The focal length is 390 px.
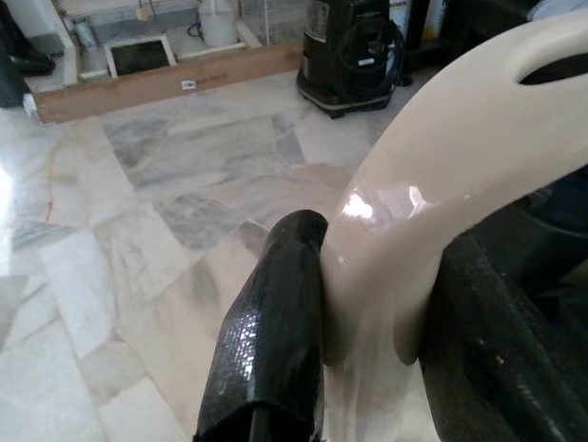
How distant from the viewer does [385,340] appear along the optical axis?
0.231 feet

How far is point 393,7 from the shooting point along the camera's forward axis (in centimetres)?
136.8

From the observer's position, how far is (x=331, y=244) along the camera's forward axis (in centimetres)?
6.7

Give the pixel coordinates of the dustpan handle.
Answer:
(450, 162)

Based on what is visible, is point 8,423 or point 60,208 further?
point 60,208

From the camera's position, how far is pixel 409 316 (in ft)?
0.221

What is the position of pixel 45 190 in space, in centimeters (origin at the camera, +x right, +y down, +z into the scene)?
(-73.8, -8.9, 114.8)

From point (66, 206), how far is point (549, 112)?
124.2cm

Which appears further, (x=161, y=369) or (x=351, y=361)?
(x=161, y=369)

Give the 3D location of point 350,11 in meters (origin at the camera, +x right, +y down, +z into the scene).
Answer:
(0.166, -0.612, 1.115)

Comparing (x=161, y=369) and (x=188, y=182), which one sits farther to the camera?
(x=188, y=182)

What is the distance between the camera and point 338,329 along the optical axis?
0.235 ft

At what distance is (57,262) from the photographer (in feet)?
3.201

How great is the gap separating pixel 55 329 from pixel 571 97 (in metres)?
1.015

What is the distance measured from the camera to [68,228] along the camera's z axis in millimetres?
1047

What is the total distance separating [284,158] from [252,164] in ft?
0.328

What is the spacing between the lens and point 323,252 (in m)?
0.070

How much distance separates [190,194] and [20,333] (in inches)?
20.24
